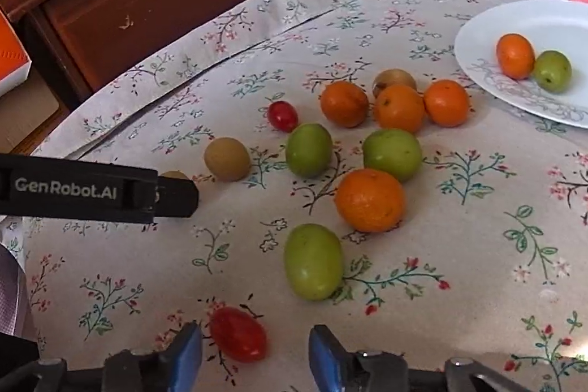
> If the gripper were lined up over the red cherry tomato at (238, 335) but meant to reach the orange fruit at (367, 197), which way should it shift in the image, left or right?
Right
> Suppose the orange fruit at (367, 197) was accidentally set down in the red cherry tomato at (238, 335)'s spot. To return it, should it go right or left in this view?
Right
